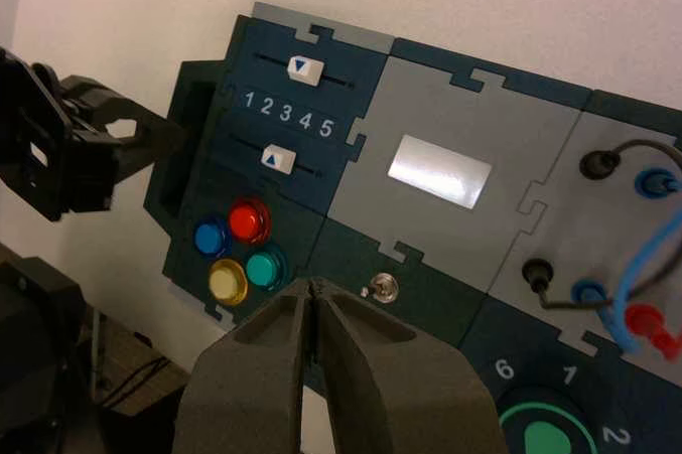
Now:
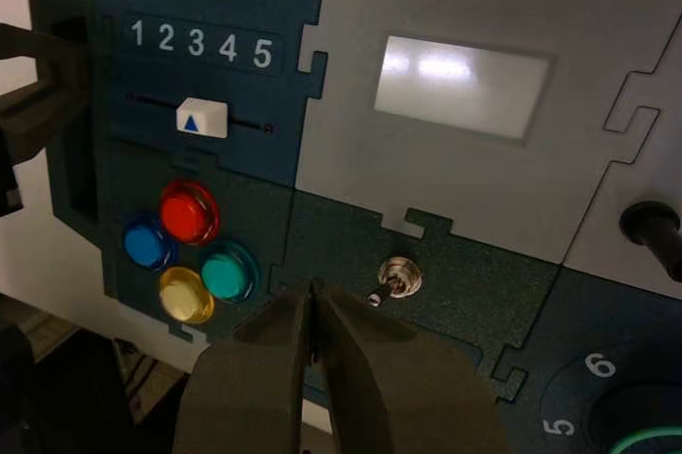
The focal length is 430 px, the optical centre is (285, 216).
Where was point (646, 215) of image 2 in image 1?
[533, 264]
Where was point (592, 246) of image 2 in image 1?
[506, 283]
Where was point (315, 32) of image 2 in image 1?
[361, 123]
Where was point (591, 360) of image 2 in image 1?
[499, 365]
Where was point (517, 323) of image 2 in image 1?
[455, 331]
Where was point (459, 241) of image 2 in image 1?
[426, 268]
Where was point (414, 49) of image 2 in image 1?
[417, 145]
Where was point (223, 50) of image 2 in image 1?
[302, 121]
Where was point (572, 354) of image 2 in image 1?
[488, 359]
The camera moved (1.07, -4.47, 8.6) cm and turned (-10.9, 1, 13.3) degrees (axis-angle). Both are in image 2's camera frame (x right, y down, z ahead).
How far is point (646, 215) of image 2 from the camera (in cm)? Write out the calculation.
Match in image 1: (533, 264)
Lens distortion: small
With the camera's turn undone = (533, 264) rotated by (10.9, -1, -13.3) degrees = (520, 125)
Parallax in x = 520 - 646 = -126 px
Pixels from centre = 520 - 285 = 235 px
Depth = (focal length · move right - pixels from centre · move ahead) / parallax = (430 · 1.07 - 235 · 8.6) / (-126) = (460.1 - 2021) / (-126) = -1560.9 / (-126) = 12.4 cm
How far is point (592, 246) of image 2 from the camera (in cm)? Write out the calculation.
Match in image 1: (506, 283)
Lens distortion: small
With the camera's turn undone = (506, 283) rotated by (10.9, -1, -13.3) degrees = (497, 150)
Parallax in y = 150 - 246 = -96 px
Pixels from centre = 150 - 216 = -66 px
Depth = (focal length · move down - pixels from centre · move ahead) / parallax = (430 · (-4.47) - (-66) · 8.6) / (-96) = (-1922.1 - (-567.6)) / (-96) = -1354.5 / (-96) = 14.1 cm
